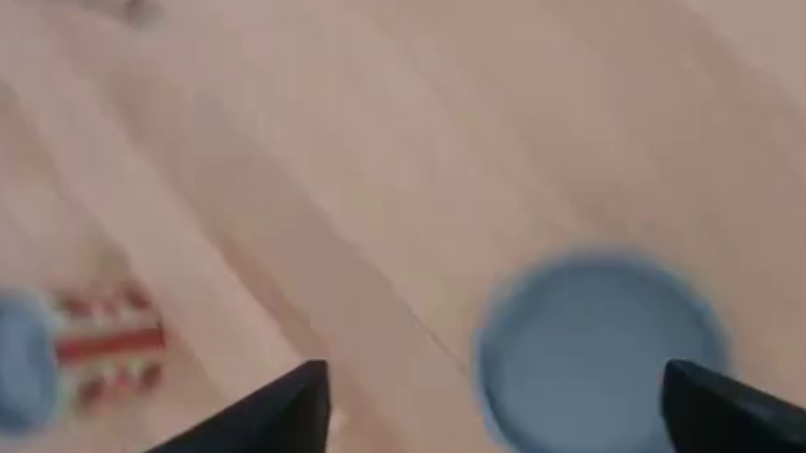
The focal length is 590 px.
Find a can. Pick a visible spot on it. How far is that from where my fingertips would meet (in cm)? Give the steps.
Where the fingertips would meet: pixel (505, 382), depth ~ 10.9 cm
Can: pixel (60, 352), depth ~ 23.3 cm
Ahead = object depth - fingertip depth = 23.3 - 10.9 = 12.4 cm
Right of the fingertips ~ -16.6 cm
Down from the fingertips ~ 1.0 cm
Total distance = sqrt(ahead**2 + right**2 + down**2) = sqrt(12.4**2 + (-16.6)**2 + 1.0**2) = 20.7 cm
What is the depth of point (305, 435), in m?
0.090
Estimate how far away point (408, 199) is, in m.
0.240
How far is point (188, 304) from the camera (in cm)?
27.7
